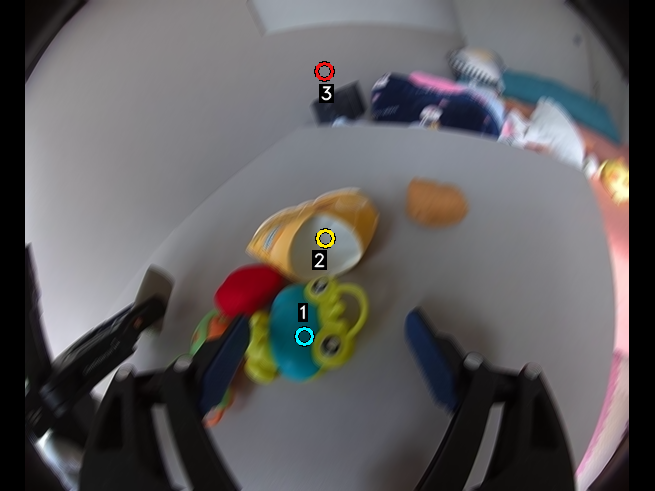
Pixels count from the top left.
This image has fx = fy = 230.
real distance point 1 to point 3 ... 20.6 inches
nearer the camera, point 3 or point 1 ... point 1
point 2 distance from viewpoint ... 4.9 inches
